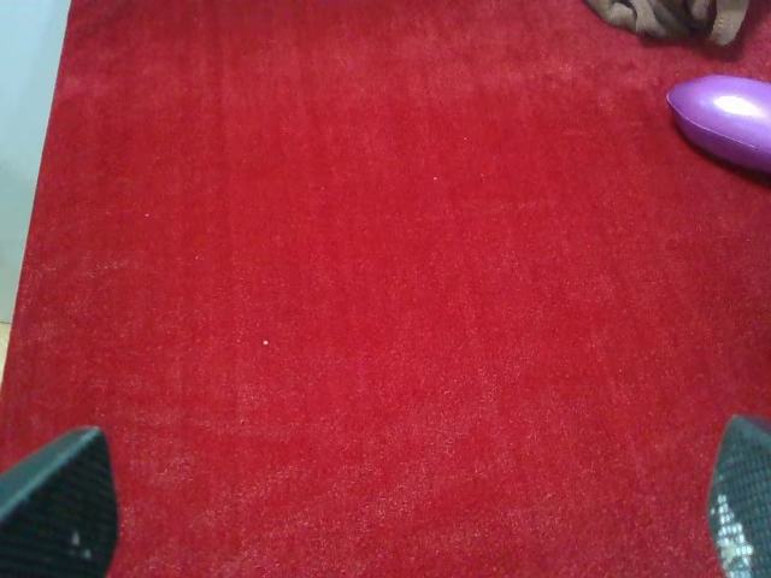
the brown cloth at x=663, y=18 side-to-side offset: 175 mm to the right
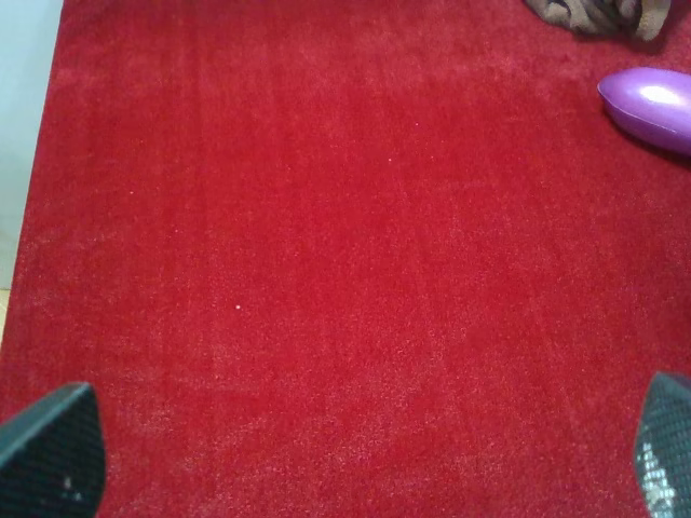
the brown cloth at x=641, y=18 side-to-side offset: 203 mm to the right
